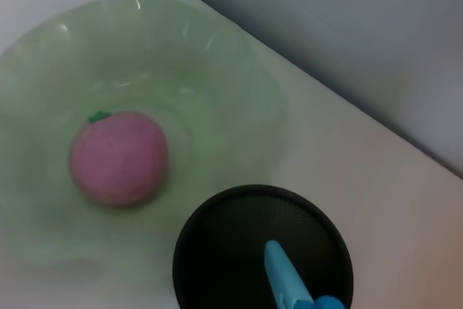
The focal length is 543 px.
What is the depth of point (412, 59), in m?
0.358
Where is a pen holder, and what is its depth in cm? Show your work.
Position in the image: (234, 255)
Edges: (176, 246), (345, 246)
Apparent size = 345 − 176 = 169 px
True size ≈ 7.9 cm
Distance = focal length × true size ÷ apparent size = 543 × 7.9 ÷ 169 = 25.4 cm
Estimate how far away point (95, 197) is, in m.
0.359
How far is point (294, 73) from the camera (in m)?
0.439
